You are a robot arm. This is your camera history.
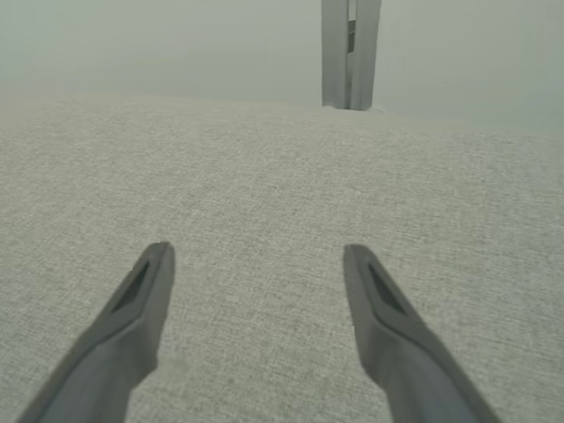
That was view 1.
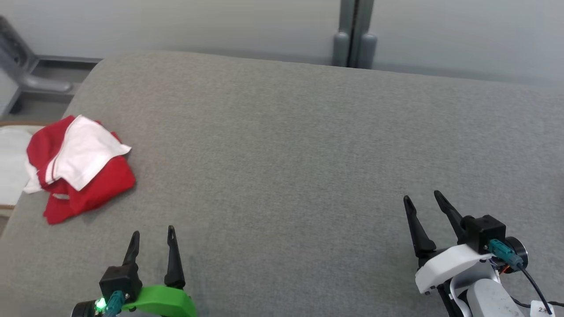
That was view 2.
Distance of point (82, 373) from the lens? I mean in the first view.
67mm
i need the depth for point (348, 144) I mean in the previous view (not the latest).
315mm
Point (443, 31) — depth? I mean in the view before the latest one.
577mm
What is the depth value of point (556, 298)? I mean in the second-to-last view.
192mm
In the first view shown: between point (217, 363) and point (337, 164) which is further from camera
point (337, 164)
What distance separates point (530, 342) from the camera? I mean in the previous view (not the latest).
176mm
